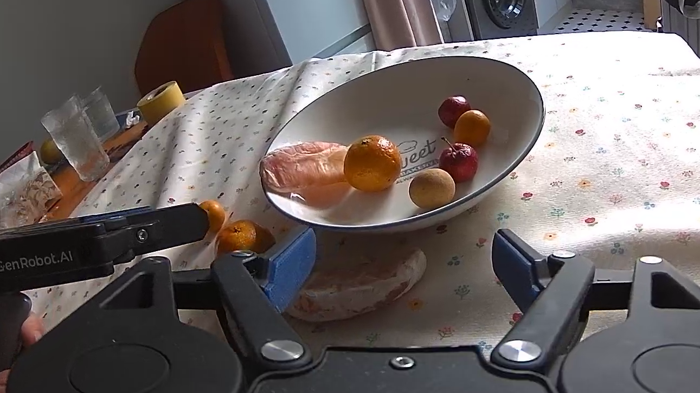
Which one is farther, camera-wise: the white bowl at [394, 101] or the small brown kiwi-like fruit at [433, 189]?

That's the white bowl.

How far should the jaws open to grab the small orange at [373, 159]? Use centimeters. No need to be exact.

Best guess: 4 centimeters.

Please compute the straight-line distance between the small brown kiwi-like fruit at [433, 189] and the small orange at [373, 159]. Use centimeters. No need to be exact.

approx 5 centimeters

